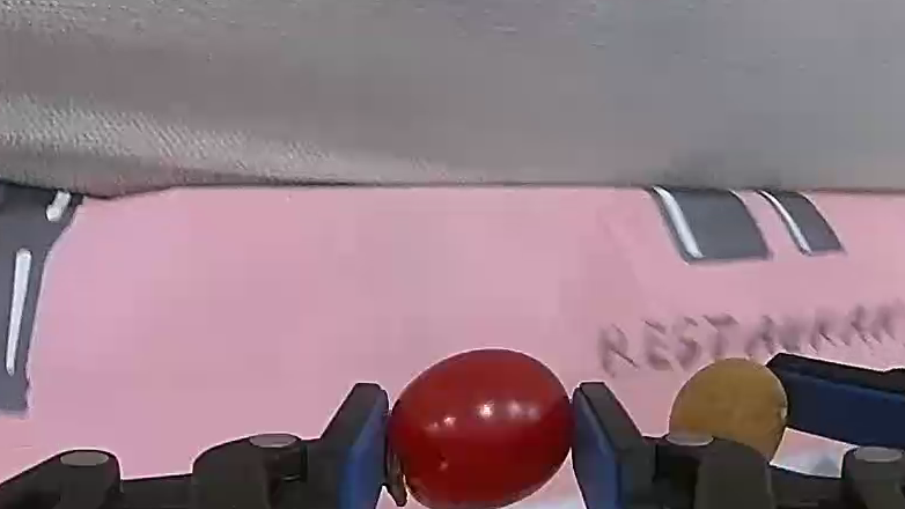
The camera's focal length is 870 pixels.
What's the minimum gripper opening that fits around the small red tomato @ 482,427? Approximately 0.028 metres.
